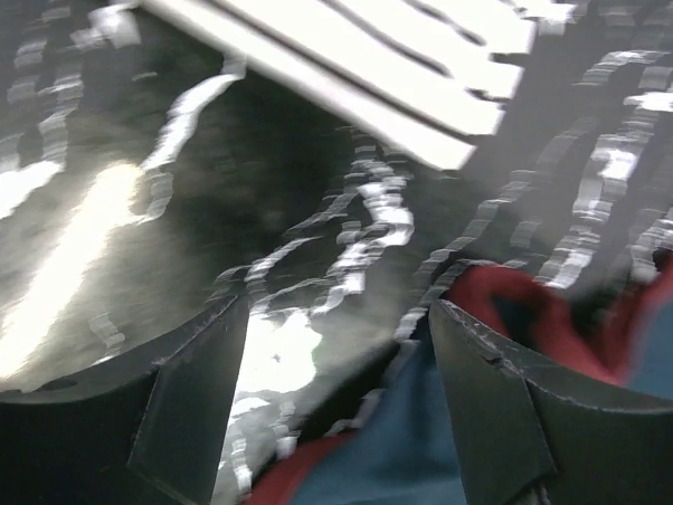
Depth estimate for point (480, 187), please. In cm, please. ~20.7 cm.
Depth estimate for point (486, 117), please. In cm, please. ~17.2 cm.
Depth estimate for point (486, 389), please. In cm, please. ~9.4 cm.
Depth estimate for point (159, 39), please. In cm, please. ~16.0 cm.
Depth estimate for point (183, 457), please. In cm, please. ~9.4 cm.
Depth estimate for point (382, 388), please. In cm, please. ~21.0 cm.
